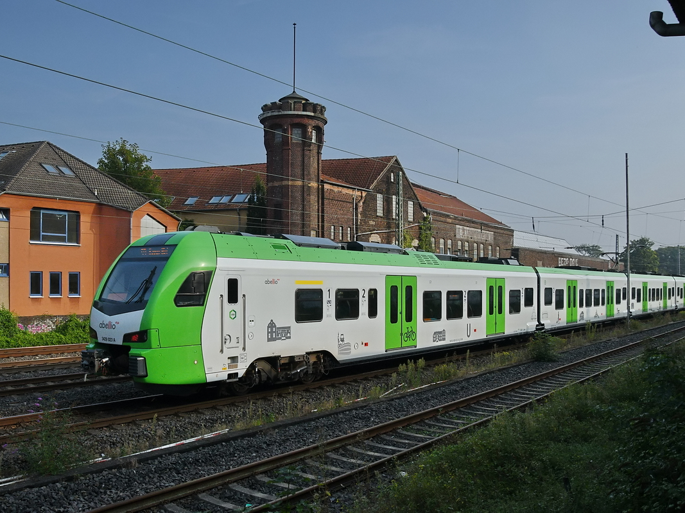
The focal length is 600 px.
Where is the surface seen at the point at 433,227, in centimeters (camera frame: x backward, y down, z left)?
(-5250, -256, -792)

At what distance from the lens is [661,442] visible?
19.6 ft

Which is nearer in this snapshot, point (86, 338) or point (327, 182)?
point (86, 338)

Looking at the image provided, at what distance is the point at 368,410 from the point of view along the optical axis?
35.4 ft

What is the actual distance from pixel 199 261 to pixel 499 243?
58.4 meters

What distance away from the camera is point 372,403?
11.4m

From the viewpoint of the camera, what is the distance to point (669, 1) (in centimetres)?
487

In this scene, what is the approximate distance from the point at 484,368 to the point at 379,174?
101ft

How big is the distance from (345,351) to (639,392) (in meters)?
6.06

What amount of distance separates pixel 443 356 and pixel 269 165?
24358mm

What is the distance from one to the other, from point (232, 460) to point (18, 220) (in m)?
22.4

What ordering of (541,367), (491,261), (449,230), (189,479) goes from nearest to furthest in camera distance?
(189,479), (541,367), (491,261), (449,230)

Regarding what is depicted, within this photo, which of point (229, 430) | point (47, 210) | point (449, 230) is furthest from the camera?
point (449, 230)

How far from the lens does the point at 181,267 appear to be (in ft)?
34.0

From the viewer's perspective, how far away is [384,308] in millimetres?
14934

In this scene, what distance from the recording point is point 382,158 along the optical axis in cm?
4793

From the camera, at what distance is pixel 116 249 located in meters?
29.4

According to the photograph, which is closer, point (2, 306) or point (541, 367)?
point (541, 367)

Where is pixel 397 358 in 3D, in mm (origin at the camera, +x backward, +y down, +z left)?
(-16588, 2810, -1509)

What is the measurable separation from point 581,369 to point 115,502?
13400mm

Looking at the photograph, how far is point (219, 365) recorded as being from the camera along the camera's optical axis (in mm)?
10845

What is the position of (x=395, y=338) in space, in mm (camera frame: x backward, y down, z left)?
(-15292, 2100, -1342)

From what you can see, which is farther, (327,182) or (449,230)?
(449,230)
